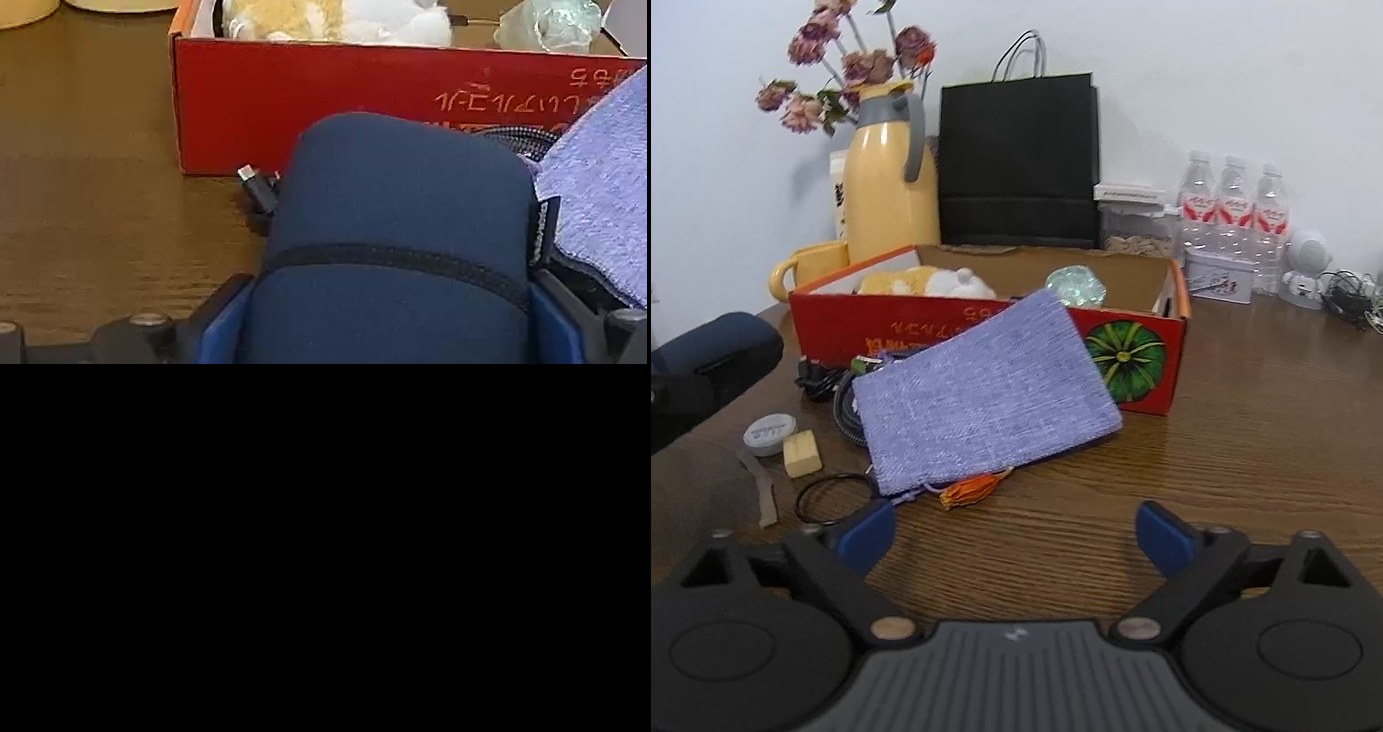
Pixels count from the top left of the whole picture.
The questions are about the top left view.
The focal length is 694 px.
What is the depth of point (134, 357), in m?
0.088
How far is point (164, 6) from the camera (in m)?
0.502
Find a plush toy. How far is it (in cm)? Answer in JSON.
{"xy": [341, 9], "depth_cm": 40.3}
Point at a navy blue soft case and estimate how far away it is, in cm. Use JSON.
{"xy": [398, 264], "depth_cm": 12.5}
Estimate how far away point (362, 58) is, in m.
0.297
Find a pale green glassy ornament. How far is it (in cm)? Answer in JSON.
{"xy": [558, 13], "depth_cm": 43.6}
